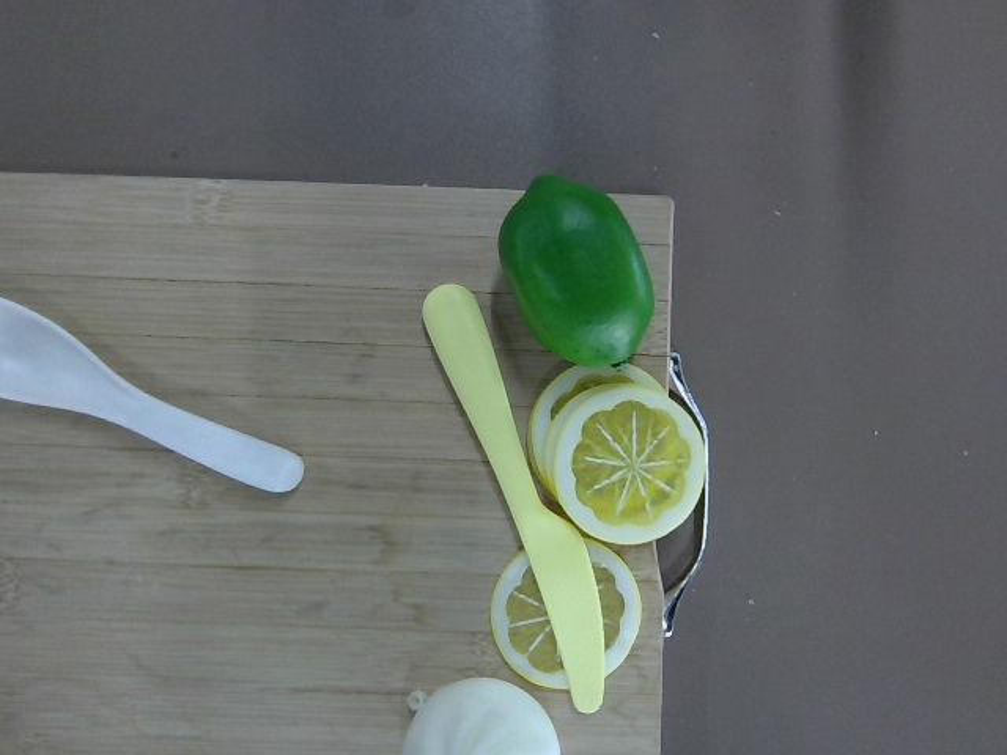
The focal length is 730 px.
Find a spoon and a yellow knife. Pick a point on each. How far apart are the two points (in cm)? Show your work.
Spoon: pixel (47, 368), depth ≈ 27.7 cm
Yellow knife: pixel (452, 318), depth ≈ 28.4 cm
Gap across the image ≈ 15.5 cm
Depth gap = 28.4 - 27.7 = 0.7 cm
Total distance = √(gap across the image² + depth gap²) = √(15.5² + 0.7²) = 15.5 cm
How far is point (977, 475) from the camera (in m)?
0.309
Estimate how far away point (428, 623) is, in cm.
28.6
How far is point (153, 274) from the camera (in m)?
0.290
